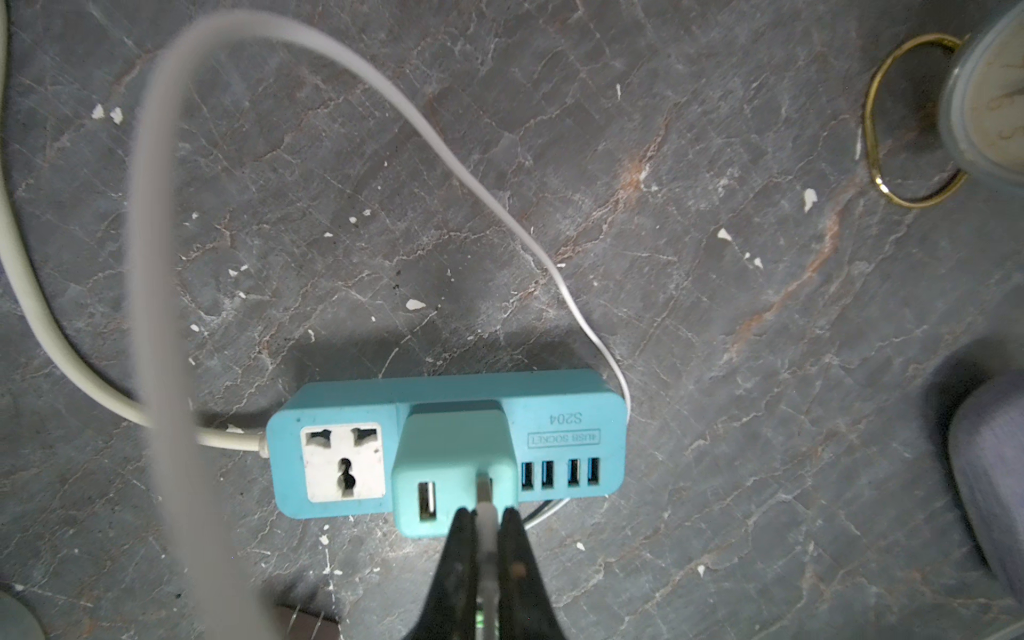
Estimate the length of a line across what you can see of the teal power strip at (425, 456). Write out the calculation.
Real span ~ 15.7 cm
Edges: (270, 464), (625, 446)
Apparent span = sqrt((625 - 270)**2 + (464 - 446)**2) = 355 px
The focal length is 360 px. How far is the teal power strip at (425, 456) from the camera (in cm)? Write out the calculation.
Depth = focal length * real span / apparent span = 360 * 15.7 / 355 = 15.9 cm
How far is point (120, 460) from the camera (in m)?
0.179
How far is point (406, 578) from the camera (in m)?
0.204
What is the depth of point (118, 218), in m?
0.160
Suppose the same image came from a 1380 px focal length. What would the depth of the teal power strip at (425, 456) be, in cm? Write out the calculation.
Depth = focal length * real span / apparent span = 1380 * 15.7 / 355 = 61.0 cm
